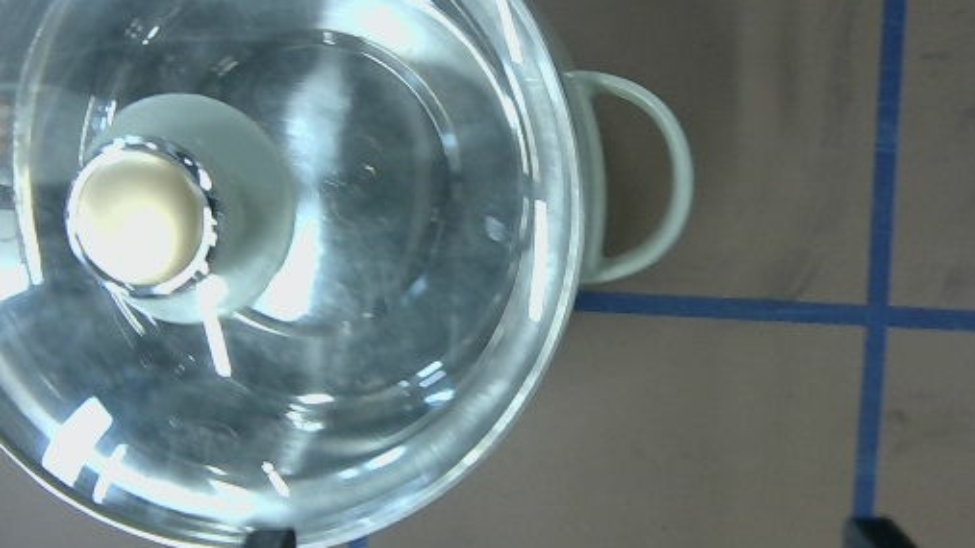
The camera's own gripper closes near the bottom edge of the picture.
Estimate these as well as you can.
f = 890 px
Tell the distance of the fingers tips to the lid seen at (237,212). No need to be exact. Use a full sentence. The distance from the fingertips to the lid seen at (237,212) is 6 inches.
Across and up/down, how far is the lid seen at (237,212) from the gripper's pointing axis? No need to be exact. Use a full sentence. The in-plane displacement from the gripper axis to the lid seen at (237,212) amounts to 3 inches to the left and 2 inches up.
